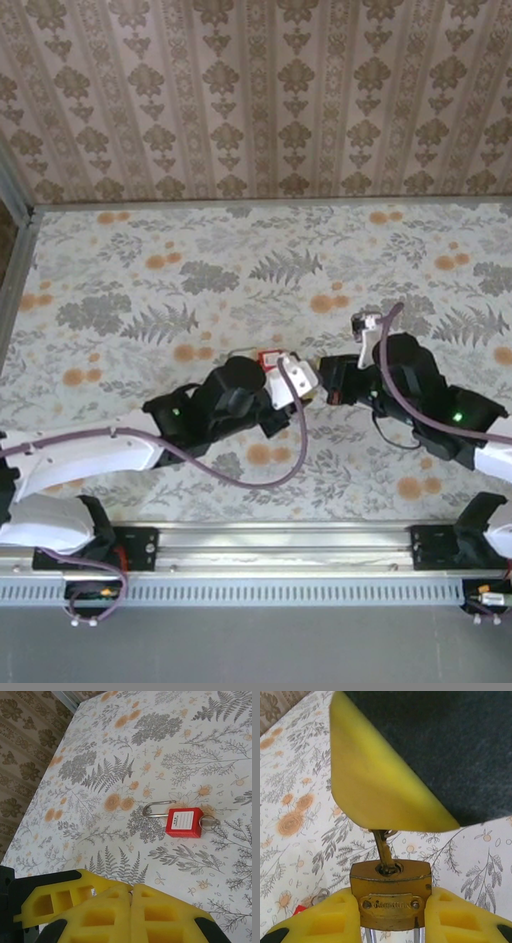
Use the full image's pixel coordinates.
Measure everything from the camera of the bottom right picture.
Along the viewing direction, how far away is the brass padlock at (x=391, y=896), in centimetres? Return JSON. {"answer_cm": 8}
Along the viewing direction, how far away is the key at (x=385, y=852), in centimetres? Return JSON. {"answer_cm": 9}
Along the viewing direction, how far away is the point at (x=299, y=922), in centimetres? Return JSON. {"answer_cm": 7}
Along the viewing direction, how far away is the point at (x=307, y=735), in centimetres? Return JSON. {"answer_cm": 49}
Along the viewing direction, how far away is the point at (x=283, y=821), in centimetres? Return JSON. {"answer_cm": 35}
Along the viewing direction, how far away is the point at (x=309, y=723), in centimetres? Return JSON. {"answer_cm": 51}
